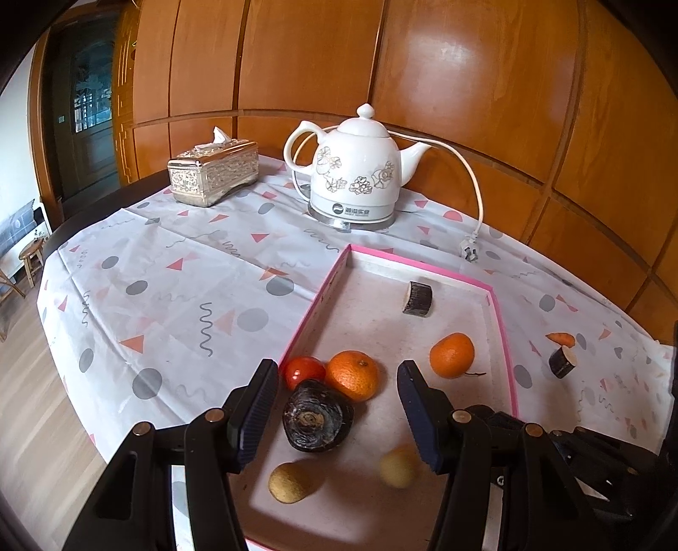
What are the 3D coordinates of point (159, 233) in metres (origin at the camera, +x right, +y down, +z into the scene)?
(-0.290, -0.101, 0.345)

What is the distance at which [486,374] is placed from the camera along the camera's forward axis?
21.8cm

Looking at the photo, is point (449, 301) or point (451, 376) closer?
point (451, 376)

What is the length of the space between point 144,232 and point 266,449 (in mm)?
398

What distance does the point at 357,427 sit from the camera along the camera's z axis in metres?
0.173

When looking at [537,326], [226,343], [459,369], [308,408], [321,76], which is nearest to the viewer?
[308,408]

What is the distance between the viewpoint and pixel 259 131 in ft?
1.838

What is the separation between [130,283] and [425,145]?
475mm

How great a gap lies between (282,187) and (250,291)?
0.316 metres

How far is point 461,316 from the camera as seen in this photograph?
276 mm

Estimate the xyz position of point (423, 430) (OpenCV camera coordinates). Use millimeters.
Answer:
(30, 47, 78)

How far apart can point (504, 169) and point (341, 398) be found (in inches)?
19.47

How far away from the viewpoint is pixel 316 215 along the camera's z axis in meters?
0.416

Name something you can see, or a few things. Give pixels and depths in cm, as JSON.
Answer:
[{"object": "white kettle", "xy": [355, 178], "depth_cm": 34.7}, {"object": "tissue box", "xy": [214, 171], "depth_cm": 40.2}, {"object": "red tomato", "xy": [303, 371], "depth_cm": 17.3}, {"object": "small tan fruit", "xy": [290, 482], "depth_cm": 11.9}, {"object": "pink-rimmed tray", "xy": [412, 340], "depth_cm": 24.2}, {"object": "dark round fruit", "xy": [315, 417], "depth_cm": 15.1}]

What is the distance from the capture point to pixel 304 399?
0.155m

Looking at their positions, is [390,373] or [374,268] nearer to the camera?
[390,373]

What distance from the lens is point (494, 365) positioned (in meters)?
0.218

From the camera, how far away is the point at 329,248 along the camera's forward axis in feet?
1.114
